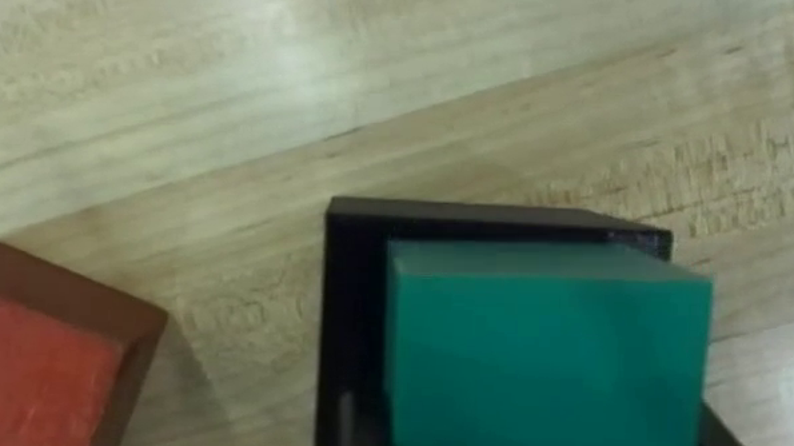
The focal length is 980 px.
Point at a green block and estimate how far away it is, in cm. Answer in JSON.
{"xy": [545, 331], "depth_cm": 14.5}
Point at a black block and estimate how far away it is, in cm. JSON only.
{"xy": [367, 222], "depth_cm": 18.6}
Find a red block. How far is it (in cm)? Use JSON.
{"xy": [23, 345], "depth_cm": 21.1}
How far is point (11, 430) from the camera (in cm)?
21.5
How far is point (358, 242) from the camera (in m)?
0.187
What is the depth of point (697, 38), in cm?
24.4
